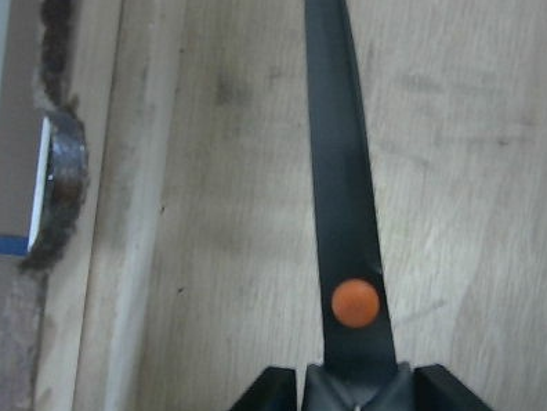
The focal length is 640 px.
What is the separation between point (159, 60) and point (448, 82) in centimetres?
9.8

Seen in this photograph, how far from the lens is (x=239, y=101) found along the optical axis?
8.79 inches

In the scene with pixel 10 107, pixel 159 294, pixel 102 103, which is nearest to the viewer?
pixel 102 103

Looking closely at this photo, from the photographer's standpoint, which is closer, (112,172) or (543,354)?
(112,172)

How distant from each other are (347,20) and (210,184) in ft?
0.324

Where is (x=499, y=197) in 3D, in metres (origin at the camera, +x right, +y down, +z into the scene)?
(0.079, -0.003, 0.221)

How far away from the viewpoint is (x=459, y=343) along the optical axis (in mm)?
229

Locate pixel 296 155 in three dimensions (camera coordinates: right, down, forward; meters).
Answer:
(0.008, -0.018, 0.224)

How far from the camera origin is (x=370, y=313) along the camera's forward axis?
0.464 ft

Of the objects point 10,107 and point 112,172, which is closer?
point 112,172

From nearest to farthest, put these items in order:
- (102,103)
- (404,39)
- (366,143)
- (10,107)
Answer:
(366,143) → (102,103) → (404,39) → (10,107)

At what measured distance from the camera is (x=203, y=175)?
8.98 inches

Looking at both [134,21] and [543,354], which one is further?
[543,354]

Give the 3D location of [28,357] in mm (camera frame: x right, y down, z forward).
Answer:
(-62, 39, 169)

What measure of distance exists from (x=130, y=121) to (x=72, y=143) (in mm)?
23

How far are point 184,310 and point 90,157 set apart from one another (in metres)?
0.079

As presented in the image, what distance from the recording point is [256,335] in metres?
0.235

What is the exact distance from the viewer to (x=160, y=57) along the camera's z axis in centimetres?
19.9

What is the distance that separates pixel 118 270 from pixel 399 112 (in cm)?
10.7

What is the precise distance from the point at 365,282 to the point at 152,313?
117 mm

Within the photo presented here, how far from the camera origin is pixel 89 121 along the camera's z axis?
0.173 metres

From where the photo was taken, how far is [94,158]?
0.595 feet

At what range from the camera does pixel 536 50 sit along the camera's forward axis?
0.213m
